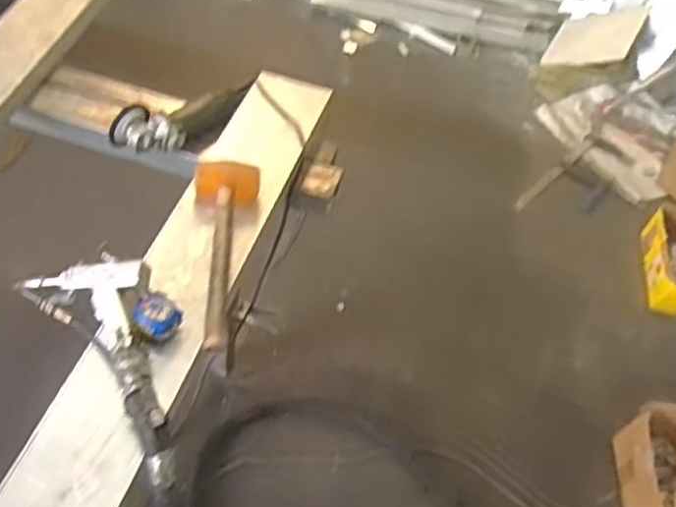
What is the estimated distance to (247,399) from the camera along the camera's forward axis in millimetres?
1665

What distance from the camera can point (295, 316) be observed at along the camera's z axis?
71.61 inches

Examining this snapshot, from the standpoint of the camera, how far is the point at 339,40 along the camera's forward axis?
8.369 ft

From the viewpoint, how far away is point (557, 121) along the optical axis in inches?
94.14

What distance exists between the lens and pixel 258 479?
4.960 ft

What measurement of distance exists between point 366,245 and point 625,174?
0.852 meters

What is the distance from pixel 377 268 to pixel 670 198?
892 mm

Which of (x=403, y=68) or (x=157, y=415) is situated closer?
(x=157, y=415)

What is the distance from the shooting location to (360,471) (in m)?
1.596

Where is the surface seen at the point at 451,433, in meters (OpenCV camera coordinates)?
(0.248, 0.407, 1.696)

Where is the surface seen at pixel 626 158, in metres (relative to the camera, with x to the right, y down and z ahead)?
(0.848, -0.286, 2.328)

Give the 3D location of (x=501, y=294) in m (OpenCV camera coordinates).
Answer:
(0.442, 0.112, 2.102)

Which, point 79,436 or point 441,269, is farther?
point 441,269

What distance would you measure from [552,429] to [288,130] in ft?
3.137

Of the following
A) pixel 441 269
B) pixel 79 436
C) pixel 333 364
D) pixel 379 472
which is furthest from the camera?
pixel 441 269

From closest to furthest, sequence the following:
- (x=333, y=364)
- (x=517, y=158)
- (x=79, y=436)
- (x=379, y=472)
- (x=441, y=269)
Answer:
(x=79, y=436) < (x=379, y=472) < (x=333, y=364) < (x=441, y=269) < (x=517, y=158)

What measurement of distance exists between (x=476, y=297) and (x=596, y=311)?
308 mm

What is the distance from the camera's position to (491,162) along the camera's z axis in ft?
7.474

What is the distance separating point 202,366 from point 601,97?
161.3 cm

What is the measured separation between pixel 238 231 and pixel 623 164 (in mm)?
1554

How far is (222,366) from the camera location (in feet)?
5.312

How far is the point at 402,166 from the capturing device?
86.28 inches

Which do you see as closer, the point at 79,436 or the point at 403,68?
the point at 79,436
